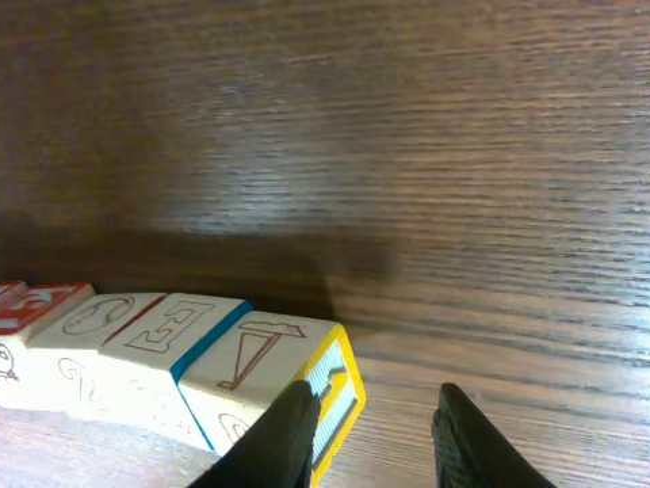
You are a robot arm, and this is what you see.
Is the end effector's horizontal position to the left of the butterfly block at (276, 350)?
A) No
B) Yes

A

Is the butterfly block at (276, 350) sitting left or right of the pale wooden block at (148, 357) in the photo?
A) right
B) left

A

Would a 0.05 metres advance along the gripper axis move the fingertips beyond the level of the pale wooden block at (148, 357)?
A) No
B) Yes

B

